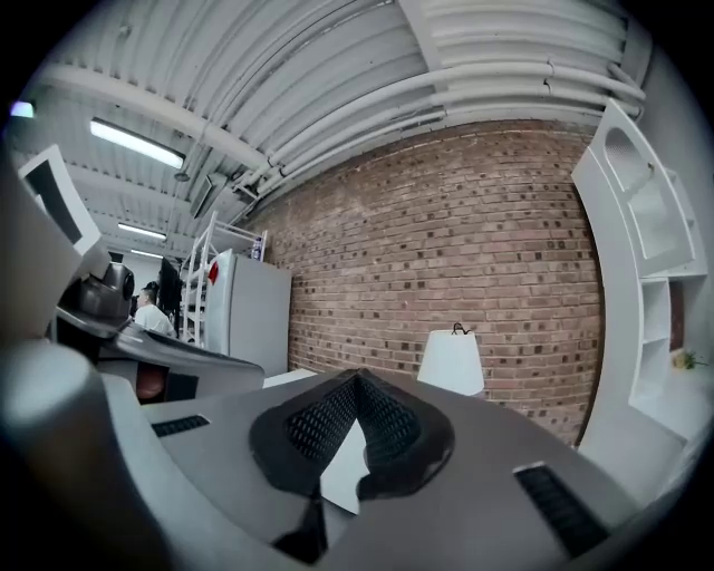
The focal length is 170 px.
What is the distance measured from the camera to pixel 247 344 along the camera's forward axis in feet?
3.279

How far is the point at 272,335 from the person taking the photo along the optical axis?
3.897 ft

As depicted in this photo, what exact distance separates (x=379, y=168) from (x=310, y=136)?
2.040 ft

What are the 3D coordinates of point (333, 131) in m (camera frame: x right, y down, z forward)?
(-0.215, -1.359, 1.163)

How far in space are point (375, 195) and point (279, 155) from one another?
0.982 metres

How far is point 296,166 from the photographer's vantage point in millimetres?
1363

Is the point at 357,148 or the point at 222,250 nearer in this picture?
the point at 357,148

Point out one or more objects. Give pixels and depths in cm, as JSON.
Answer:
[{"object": "lamp", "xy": [451, 363], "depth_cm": 41.4}]

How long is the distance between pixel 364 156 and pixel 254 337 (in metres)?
1.702

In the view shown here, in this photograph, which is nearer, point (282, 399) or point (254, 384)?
point (282, 399)

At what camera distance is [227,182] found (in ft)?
5.531

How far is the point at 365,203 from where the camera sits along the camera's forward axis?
1183 mm

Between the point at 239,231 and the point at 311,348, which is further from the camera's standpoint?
the point at 239,231

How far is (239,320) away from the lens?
967 mm

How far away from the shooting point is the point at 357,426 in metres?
0.513

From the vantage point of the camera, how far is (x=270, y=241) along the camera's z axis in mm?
1777

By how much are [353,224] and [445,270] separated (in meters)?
0.726

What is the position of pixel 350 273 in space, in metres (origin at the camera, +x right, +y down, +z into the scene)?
(-0.047, -0.086, 1.160)
